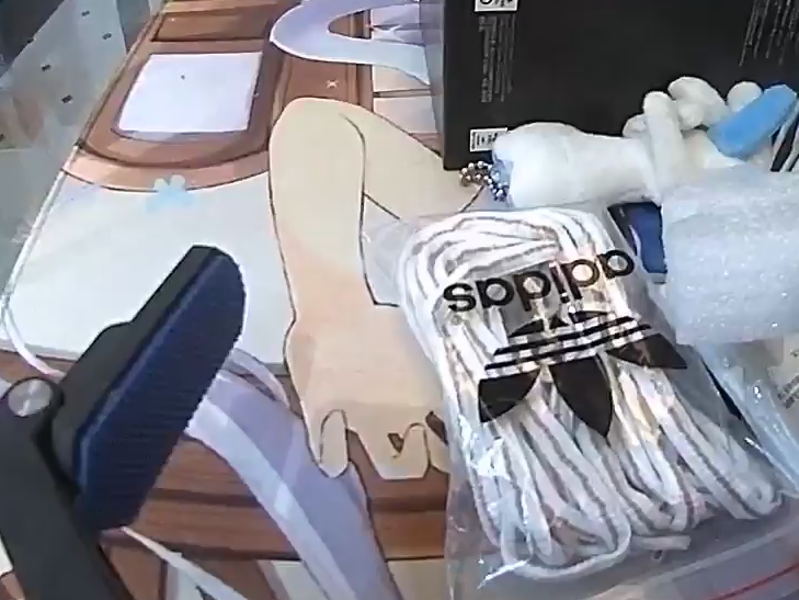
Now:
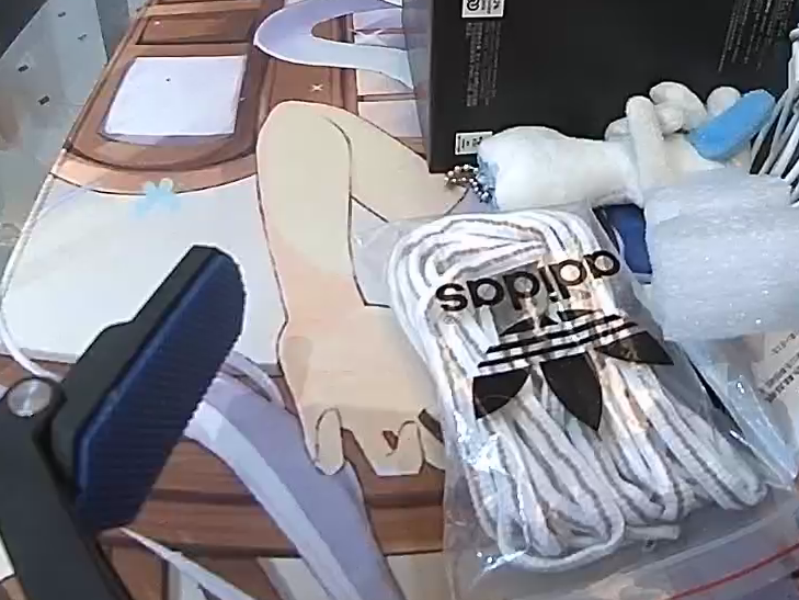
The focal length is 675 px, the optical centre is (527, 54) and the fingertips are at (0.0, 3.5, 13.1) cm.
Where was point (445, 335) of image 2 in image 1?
[452, 336]
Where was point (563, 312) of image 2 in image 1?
[575, 313]
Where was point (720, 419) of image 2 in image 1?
[735, 425]
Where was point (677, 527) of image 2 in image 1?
[687, 537]
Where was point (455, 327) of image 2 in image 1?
[463, 328]
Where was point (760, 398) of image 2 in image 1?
[777, 404]
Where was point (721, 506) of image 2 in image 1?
[734, 516]
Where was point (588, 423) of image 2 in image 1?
[596, 429]
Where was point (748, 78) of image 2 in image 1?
[769, 73]
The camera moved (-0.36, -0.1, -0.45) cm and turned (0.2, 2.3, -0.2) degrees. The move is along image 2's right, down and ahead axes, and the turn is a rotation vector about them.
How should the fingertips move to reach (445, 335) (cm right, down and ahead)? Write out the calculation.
In image 1: (452, 336)
Lens distortion: large, but it has little effect on this depth
Corrected for the turn = (452, 336) rotated by (-0.2, -2.3, 0.2) degrees = (423, 340)
Shift in x = 423 − 445 = -22 px
Pixels from centre = 423 − 527 = -104 px
Depth = (focal length × move right − pixels from centre × move ahead) ÷ shift = (675 × (-0.36) − (-104) × (-0.45)) ÷ (-22) = (-243 − 46.8) ÷ (-22) = -289.8 ÷ (-22) = 13.2 cm
Right of the camera ≈ -1.7 cm
Down from the camera ≈ 5.9 cm
From the fingertips = (right, down, depth) − fingertips = (-1.7, 5.9, 13.2) − (0.0, 3.5, 13.1) = (-1.7, 2.4, 0.1) cm
Would the fingertips close on that exact spot? no
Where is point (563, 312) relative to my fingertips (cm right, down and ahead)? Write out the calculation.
In image 1: (575, 313)
Lens distortion: small
Corrected for the turn = (575, 313) rotated by (-0.2, -2.3, 0.2) degrees = (547, 315)
Shift in x = 547 − 563 = -16 px
Pixels from centre = 547 − 527 = 20 px
Depth = (focal length × move right − pixels from centre × move ahead) ÷ shift = (675 × (-0.36) − 20 × (-0.45)) ÷ (-16) = (-243 − (-9)) ÷ (-16) = -234 ÷ (-16) = 14.6 cm
Right of the camera ≈ 0.8 cm
Down from the camera ≈ 5.9 cm
From the fingertips = (right, down, depth) − fingertips = (0.8, 5.9, 14.6) − (0.0, 3.5, 13.1) = (0.8, 2.4, 1.5) cm
Would the fingertips close on that exact spot? no
